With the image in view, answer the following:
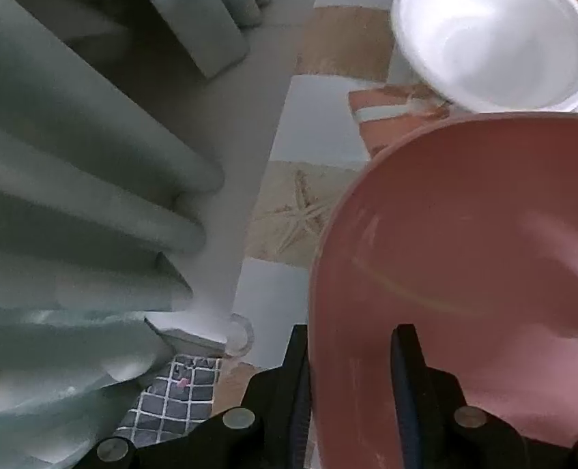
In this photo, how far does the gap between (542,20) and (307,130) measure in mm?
179

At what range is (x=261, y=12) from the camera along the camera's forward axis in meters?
0.90

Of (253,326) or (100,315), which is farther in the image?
(100,315)

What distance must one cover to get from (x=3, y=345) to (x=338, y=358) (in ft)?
1.44

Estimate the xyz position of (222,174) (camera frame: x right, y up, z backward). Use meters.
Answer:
(-0.139, 0.121, -0.852)

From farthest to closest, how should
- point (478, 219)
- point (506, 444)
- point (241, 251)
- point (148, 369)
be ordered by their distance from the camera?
1. point (241, 251)
2. point (148, 369)
3. point (478, 219)
4. point (506, 444)

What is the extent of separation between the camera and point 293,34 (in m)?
0.88

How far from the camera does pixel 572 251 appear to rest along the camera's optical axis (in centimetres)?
12.0

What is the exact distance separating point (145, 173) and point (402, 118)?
503mm

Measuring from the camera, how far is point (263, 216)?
0.26 metres

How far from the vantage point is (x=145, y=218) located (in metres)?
0.64

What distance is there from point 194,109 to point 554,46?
801 mm

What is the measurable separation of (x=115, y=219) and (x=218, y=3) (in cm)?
45.5

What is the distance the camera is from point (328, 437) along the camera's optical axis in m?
0.11

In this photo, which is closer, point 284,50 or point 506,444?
point 506,444

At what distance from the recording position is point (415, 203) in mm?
118

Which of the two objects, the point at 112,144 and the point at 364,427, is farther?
the point at 112,144

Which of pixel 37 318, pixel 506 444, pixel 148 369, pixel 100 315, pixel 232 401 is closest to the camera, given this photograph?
pixel 506 444

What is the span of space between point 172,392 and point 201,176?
39.2 centimetres

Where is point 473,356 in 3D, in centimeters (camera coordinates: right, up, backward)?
(6.0, -4.1, -12.5)

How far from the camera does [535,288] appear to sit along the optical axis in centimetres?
12.3

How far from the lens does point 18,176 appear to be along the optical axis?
359mm

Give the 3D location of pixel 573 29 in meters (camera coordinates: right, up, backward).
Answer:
(0.172, 0.130, -0.194)
